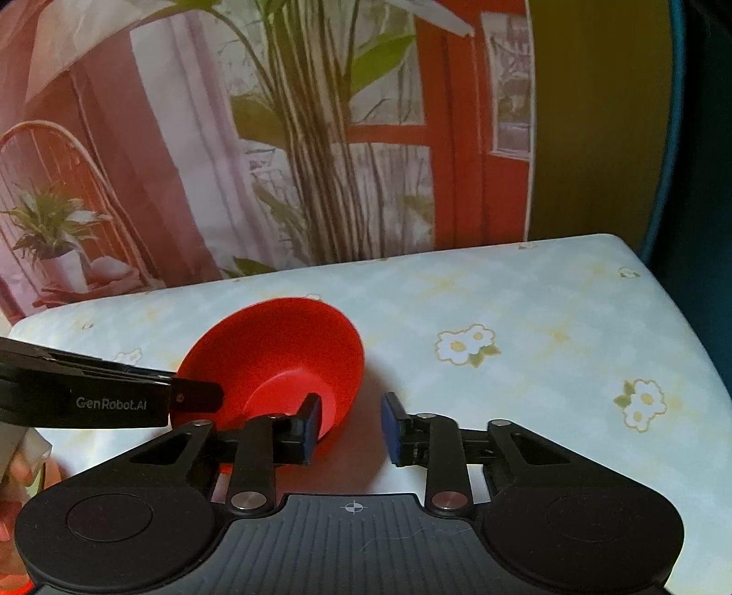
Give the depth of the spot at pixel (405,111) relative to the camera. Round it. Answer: 27 cm
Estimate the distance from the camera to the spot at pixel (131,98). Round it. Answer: 26 cm
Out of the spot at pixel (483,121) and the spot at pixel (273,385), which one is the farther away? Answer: The spot at pixel (483,121)
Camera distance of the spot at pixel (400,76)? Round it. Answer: 25 cm
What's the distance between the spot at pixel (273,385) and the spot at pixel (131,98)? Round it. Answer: 36 cm
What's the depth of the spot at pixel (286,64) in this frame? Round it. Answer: 25 cm
